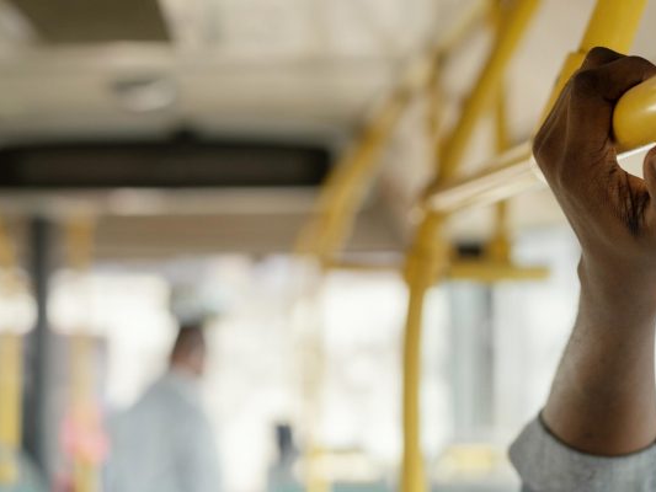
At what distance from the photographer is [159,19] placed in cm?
265

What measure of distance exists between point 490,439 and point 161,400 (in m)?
1.72

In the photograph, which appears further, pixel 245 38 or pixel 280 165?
pixel 280 165

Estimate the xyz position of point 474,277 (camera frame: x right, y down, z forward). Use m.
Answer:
(0.30, 0.06, 2.04)

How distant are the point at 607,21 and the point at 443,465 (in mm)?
3670

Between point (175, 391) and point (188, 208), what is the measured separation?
191cm

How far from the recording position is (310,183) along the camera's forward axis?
4453 mm

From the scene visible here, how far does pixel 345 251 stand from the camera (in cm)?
571

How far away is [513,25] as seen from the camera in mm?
1479

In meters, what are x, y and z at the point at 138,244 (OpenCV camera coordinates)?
(-1.11, -0.01, 5.97)

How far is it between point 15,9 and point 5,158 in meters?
2.25

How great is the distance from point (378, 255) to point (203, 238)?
102 cm

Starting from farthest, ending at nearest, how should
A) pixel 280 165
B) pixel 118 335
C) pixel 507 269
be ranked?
pixel 118 335
pixel 280 165
pixel 507 269

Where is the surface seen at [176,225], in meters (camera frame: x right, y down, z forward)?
(-0.89, -0.12, 5.95)

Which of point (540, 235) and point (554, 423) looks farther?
point (540, 235)

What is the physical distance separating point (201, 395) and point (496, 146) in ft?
6.18

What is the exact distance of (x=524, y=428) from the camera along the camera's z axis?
948 millimetres

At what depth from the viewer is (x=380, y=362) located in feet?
24.4

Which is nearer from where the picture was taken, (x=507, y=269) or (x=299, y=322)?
(x=507, y=269)

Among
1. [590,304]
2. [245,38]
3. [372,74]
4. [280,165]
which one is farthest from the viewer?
[280,165]

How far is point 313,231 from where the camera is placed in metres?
4.79

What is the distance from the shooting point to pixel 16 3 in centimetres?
250

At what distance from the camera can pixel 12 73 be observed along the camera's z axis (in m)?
3.58
